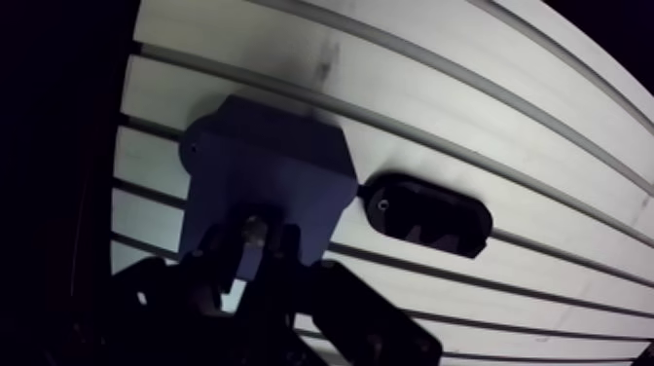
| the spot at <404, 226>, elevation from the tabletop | 3.1cm |
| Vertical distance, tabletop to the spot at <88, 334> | 16.0cm |
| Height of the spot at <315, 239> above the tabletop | 7.4cm |
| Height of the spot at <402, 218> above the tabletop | 2.5cm |
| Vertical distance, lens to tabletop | 22.5cm |
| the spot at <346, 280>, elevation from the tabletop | 13.2cm |
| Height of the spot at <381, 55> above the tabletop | 0.0cm |
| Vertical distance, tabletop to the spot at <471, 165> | 0.0cm |
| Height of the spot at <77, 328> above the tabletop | 16.0cm |
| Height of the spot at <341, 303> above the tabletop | 14.0cm |
